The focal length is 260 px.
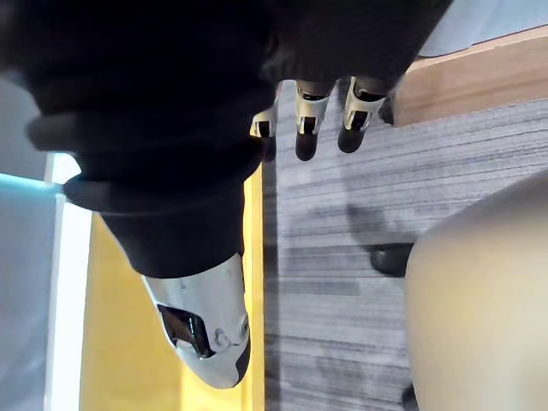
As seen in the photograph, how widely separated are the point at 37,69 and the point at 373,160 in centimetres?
64.0

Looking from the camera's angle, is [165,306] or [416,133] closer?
[165,306]

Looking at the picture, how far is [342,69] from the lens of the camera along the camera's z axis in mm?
67

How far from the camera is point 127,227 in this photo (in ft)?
0.161

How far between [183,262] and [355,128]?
13.9cm

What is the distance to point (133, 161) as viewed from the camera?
46 mm

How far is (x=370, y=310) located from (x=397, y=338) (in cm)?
7.2

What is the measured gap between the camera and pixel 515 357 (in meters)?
0.068

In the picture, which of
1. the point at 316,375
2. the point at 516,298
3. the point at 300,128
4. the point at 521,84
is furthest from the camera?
the point at 316,375

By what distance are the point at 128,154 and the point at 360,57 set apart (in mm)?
57

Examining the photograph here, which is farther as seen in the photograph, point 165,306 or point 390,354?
point 390,354

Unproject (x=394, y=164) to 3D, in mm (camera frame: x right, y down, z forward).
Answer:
(284, -111, 584)

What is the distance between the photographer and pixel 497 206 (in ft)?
0.300

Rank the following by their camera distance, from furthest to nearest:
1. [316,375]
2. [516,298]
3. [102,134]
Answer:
[316,375], [516,298], [102,134]

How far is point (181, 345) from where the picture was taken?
0.062 m

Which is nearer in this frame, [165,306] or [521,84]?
[165,306]

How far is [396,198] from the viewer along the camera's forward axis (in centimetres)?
57.3

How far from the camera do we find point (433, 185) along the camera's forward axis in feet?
1.793

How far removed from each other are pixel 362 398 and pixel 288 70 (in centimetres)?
66.8

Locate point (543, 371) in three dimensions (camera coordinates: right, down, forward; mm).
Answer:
(75, 43, 68)

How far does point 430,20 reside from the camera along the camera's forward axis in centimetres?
5.6

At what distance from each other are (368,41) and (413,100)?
54.3 cm

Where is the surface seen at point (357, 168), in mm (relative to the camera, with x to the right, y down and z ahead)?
(213, -109, 617)
